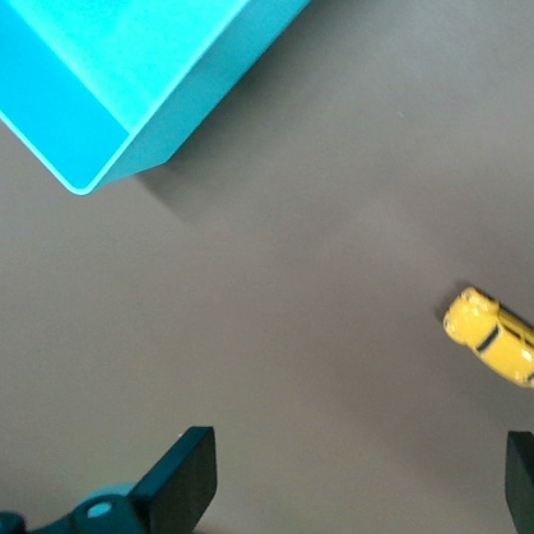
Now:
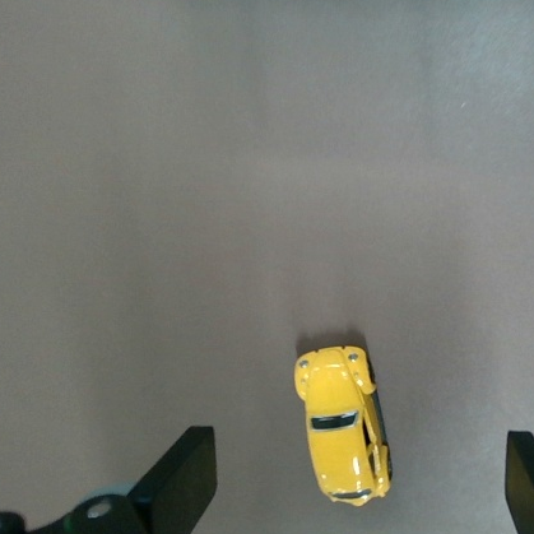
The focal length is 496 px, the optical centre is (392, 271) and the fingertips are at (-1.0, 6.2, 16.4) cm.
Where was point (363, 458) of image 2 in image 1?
[526, 347]
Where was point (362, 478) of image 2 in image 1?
out of view
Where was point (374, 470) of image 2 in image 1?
out of view
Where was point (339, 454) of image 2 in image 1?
[509, 353]
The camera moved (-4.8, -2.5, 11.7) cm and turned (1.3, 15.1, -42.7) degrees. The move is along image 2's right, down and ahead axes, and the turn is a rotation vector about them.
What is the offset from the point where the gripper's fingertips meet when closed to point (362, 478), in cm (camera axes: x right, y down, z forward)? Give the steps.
In image 1: out of view, so can't triangulate
Estimated depth: about 30.5 cm
Right of the camera = (x - centre x) * depth / focal length = (362 - 392) * 30.5 / 496 = -1.8 cm
Down from the camera = (y - centre y) * depth / focal length = (478 - 271) * 30.5 / 496 = 12.7 cm
Offset = (right, down, depth) - fingertips = (-1.8, 12.7, 30.5) - (-1.0, 6.2, 16.4) = (-0.8, 6.5, 14.1) cm
Between the fingers? no
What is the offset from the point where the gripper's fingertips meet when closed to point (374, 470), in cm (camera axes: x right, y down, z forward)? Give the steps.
In image 1: out of view, so can't triangulate
Estimated depth: about 31.5 cm
Right of the camera = (x - centre x) * depth / focal length = (374 - 392) * 31.5 / 496 = -1.1 cm
Down from the camera = (y - centre y) * depth / focal length = (470 - 271) * 31.5 / 496 = 12.6 cm
Offset = (right, down, depth) - fingertips = (-1.1, 12.6, 31.5) - (-1.0, 6.2, 16.4) = (-0.1, 6.4, 15.1) cm
Between the fingers? no
